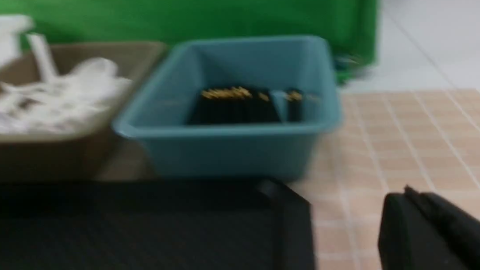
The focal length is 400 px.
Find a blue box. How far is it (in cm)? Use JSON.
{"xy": [230, 151], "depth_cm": 41.8}
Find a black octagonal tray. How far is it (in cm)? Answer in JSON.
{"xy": [128, 226], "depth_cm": 40.8}
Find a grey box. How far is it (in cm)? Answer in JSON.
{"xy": [40, 155], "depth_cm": 42.4}
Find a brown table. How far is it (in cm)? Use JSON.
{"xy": [416, 142], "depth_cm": 53.1}
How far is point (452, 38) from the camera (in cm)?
89.7
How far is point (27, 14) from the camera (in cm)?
68.3
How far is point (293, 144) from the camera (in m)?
0.41
